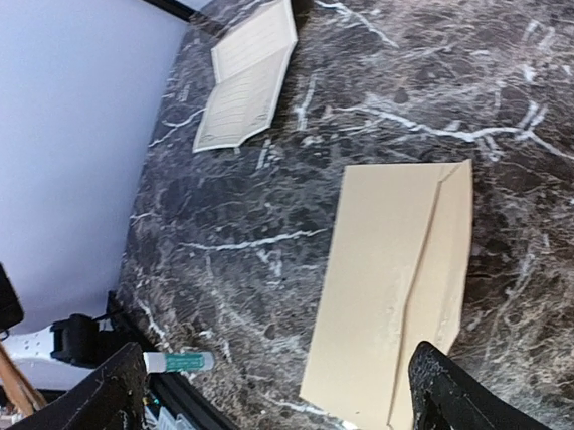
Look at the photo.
Please report the distance between the fingertips and the envelope at (393, 284).
I estimate 17.8 centimetres.

